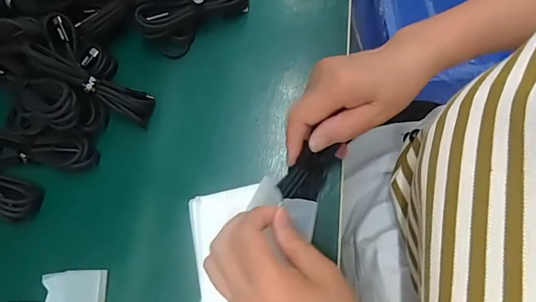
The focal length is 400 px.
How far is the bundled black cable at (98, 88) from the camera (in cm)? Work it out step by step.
Opposite edges: (22, 46), (152, 114)
Real size ≈ 12.9 cm
Size in pixels = √((152 - 22)² + (114 - 46)²) = 147 px
Distance from the camera = focal length · real size / size in pixels = 400 · 12.9 / 147 = 35.1 cm
